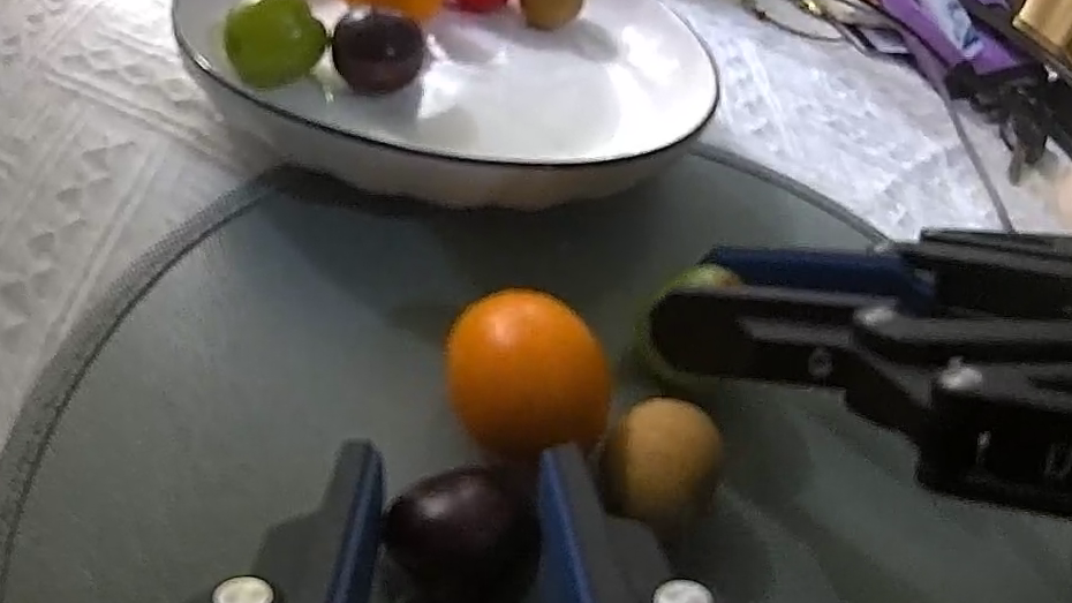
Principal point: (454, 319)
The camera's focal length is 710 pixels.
Question: in camera coordinates (x right, y down, z forward), what is the position of the dark purple plum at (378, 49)? use mm.
Answer: (-22, -69, 193)

